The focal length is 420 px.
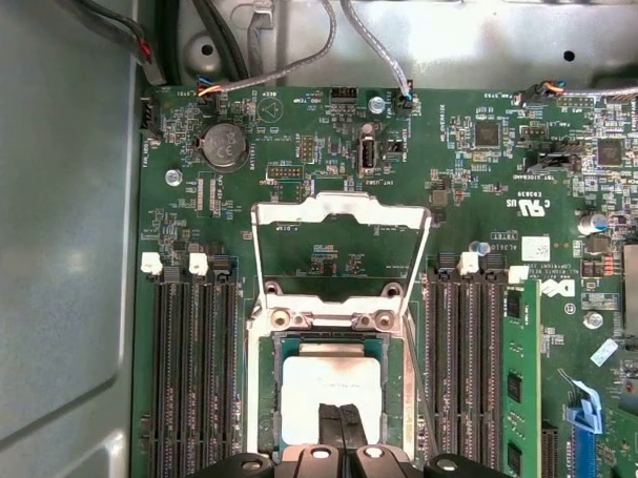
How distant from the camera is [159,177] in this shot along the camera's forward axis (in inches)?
7.64

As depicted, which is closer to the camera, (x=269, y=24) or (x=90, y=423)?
(x=90, y=423)

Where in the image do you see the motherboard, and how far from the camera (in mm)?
(485, 180), 194 mm

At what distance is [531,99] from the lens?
19.2cm

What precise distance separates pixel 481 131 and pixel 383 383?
125 mm

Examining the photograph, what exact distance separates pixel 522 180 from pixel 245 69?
14.5cm

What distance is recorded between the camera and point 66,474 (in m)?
0.146

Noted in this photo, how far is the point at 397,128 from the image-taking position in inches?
7.72

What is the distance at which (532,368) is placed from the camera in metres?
0.159

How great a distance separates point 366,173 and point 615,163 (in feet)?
0.384

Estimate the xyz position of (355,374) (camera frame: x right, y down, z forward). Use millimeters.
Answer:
(16, 59, 179)

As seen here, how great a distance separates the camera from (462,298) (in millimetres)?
186

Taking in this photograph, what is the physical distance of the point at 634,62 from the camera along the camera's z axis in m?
0.213

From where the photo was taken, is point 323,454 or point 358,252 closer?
point 323,454

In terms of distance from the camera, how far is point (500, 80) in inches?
8.36

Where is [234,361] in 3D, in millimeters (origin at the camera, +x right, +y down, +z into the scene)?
(-38, 56, 186)

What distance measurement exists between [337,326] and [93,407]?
103 millimetres

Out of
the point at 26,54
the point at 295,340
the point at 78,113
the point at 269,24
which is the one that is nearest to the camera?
the point at 26,54
